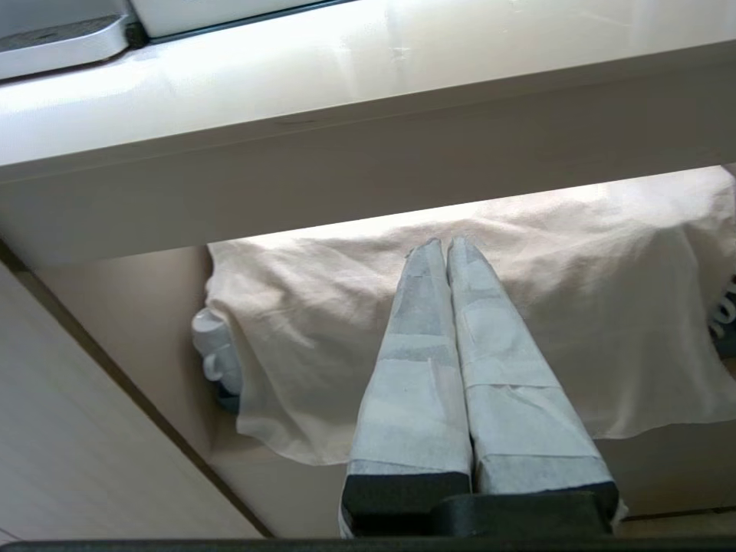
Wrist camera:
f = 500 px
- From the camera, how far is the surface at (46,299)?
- 0.500 meters.
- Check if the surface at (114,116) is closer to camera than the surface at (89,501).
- Yes.
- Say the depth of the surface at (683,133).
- 0.365 meters.
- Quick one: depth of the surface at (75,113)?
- 0.460 meters.
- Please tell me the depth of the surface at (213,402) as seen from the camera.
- 0.769 meters.
